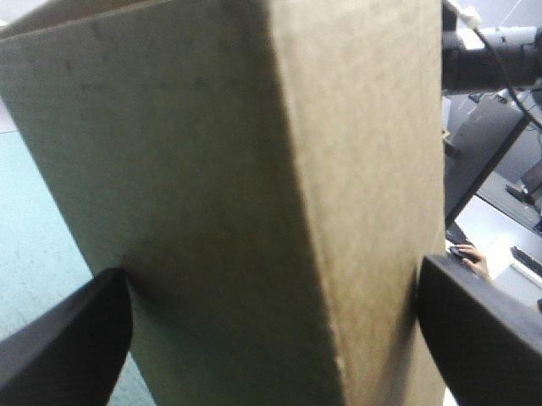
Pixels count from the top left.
Q: What's the range from the camera to the surface at 40,41? Use a full sentence.
A: Seen from the camera, the surface at 40,41 lies at a depth of 9.1 cm.
Q: Distance between the surface at 190,172 and the surface at 356,83 please
Use a full sentence.
A: As the crow flies, the surface at 190,172 to the surface at 356,83 is 3.5 cm.
Q: Are the camera and the surface at 459,367 separated by more than 6 cm?
A: Yes.
Q: The surface at 40,41 is how far from the surface at 87,188? Use a full sentence.
A: A string stretched from the surface at 87,188 to the surface at 40,41 would measure 3.8 cm.
Q: Looking at this photo, what's the depth of the surface at 190,172? Use a full sentence.
A: From where the picture was taken, the surface at 190,172 is about 7.7 cm away.
Q: What depth does the camera see the surface at 356,83 at? Use a full sentence.
A: The camera is separated from the surface at 356,83 by 7.7 cm.
Q: In the actual world, the surface at 456,304 is how far from the surface at 470,337? Use a full sentence.
A: The direct distance between the surface at 456,304 and the surface at 470,337 works out to 0.8 cm.
